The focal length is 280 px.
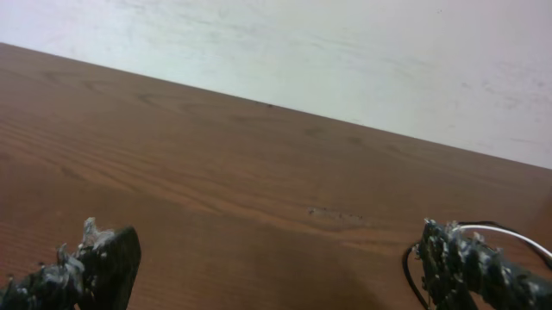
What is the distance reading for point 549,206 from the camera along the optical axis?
455mm

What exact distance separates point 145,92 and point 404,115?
20.81 inches

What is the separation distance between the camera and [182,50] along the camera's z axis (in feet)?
1.90

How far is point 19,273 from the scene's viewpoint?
23.2cm

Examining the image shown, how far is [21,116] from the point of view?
0.41 metres

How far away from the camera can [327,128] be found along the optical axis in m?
0.55

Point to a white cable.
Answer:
[504,231]

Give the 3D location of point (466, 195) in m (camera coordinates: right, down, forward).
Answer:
(0.304, 0.067, 0.438)

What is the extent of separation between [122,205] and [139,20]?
0.43 metres

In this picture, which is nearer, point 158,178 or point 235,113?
point 158,178

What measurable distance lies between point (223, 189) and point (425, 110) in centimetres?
45.0

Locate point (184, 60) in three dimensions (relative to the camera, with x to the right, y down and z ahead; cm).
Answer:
(-18.9, -19.7, 59.0)

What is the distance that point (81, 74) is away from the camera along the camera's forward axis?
57.2cm

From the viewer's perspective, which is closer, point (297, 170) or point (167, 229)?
point (167, 229)

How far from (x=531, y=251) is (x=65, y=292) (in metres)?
0.49

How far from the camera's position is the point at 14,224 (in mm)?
267

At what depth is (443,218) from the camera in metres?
0.38

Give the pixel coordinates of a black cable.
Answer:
[407, 274]

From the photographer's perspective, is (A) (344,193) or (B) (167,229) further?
(A) (344,193)
